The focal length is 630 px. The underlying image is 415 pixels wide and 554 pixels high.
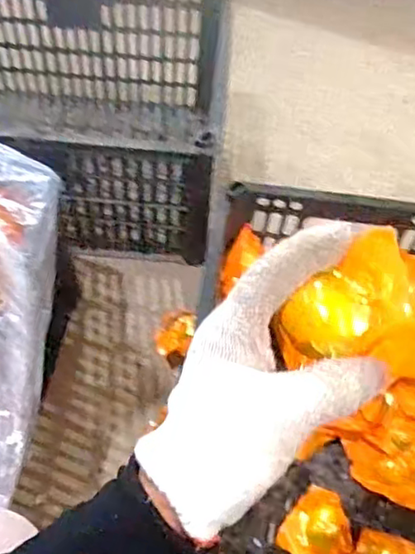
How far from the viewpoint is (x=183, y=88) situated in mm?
1018

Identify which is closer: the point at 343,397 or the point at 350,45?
the point at 343,397

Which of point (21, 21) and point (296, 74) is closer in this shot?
point (21, 21)

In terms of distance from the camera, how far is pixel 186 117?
1.04m

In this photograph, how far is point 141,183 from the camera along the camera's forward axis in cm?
82.1

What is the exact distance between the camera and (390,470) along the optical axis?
2.375 feet

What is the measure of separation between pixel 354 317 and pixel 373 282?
19 millimetres

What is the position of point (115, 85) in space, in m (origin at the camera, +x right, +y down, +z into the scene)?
(-0.148, -0.305, 1.030)

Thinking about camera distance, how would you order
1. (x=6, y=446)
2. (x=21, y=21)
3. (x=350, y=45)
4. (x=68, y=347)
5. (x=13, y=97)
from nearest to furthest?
(x=6, y=446)
(x=68, y=347)
(x=21, y=21)
(x=13, y=97)
(x=350, y=45)

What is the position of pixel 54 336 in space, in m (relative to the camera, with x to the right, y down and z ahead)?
(-0.208, 0.081, 0.846)

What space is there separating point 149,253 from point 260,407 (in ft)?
2.14

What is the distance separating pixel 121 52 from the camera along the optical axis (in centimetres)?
97.8

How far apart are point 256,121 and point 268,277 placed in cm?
81.7

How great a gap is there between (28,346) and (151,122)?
22.01 inches

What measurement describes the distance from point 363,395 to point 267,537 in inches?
19.19

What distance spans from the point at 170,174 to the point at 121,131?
317mm

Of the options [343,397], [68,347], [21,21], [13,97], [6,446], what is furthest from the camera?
[13,97]

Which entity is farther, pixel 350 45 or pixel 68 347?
pixel 350 45

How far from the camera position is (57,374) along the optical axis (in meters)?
0.82

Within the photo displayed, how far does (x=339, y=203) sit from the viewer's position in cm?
71.9

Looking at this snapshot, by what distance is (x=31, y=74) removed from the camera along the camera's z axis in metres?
1.02

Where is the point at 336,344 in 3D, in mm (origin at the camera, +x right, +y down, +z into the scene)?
(61, 32, 301)

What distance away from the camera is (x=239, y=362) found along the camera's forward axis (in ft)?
0.95
